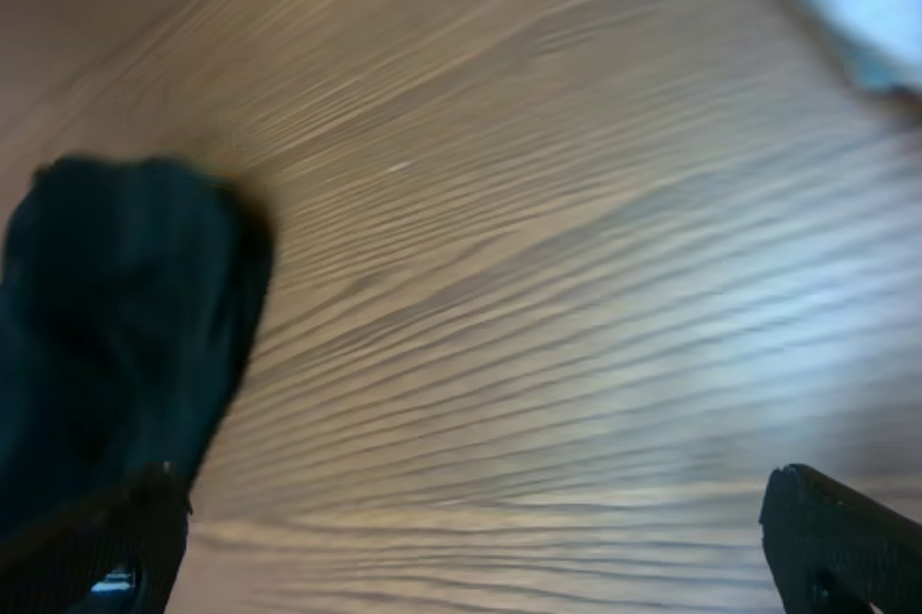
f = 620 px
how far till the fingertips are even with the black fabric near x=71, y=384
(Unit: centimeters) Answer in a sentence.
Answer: Looking down the gripper's axis, the fingertips are behind the black fabric near x=71, y=384 by 26.5 cm.
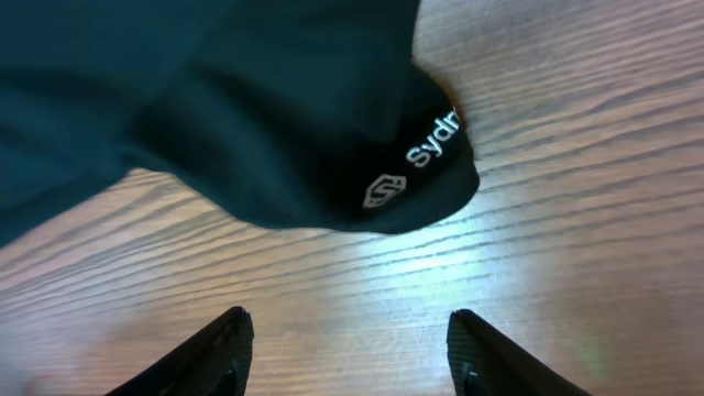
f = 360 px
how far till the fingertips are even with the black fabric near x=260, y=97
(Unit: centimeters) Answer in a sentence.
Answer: Looking down the gripper's axis, the fingertips are behind the black fabric near x=260, y=97 by 9.2 cm.
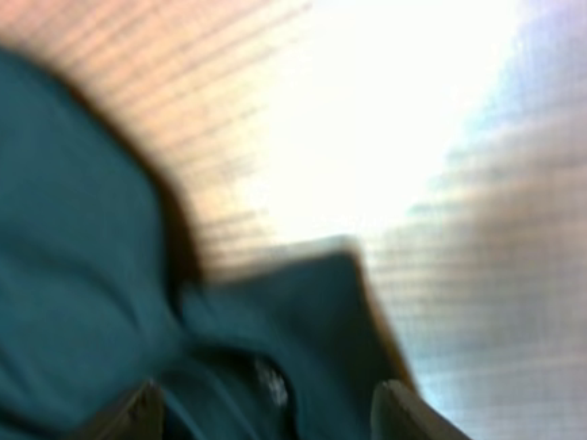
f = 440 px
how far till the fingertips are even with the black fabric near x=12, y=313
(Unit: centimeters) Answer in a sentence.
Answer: Looking down the gripper's axis, the fingertips are behind the black fabric near x=12, y=313 by 12.2 cm.
